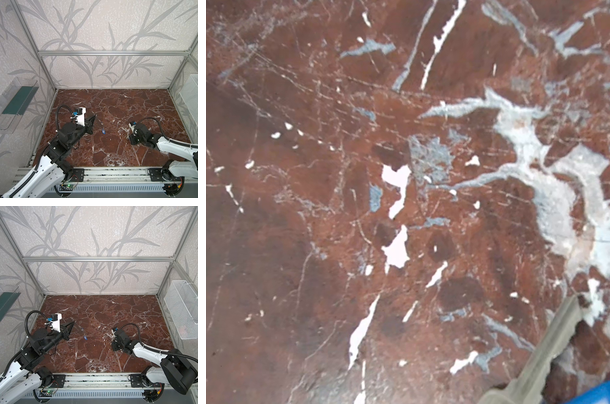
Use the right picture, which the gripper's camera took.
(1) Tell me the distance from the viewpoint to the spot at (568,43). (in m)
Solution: approximately 0.131 m
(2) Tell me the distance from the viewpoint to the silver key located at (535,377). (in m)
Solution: approximately 0.106 m
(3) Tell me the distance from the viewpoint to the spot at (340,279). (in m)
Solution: approximately 0.150 m
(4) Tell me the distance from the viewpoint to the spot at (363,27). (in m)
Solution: approximately 0.170 m
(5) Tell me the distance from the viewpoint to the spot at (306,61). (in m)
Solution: approximately 0.178 m
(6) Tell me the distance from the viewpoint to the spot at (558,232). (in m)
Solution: approximately 0.119 m
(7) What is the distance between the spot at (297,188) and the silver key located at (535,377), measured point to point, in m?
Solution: approximately 0.107 m
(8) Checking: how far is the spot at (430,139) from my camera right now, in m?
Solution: approximately 0.146 m
